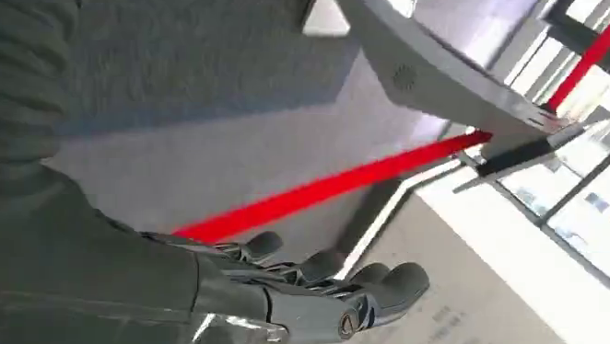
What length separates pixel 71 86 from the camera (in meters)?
1.08

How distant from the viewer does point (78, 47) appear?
40.10 inches

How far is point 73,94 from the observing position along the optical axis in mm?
1095

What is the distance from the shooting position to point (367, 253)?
3489 millimetres

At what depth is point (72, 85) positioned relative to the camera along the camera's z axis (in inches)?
42.28

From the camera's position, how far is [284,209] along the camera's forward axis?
0.70 meters
